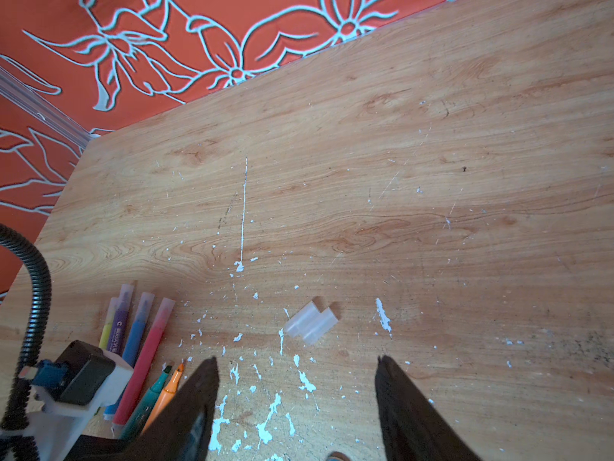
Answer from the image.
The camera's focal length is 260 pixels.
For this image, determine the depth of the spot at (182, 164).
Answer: 0.459 m
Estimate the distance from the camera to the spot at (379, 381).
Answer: 0.093 m
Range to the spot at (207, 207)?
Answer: 0.387 m
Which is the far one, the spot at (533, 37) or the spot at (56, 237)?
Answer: the spot at (56, 237)
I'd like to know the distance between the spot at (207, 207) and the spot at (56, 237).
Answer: 0.396 m
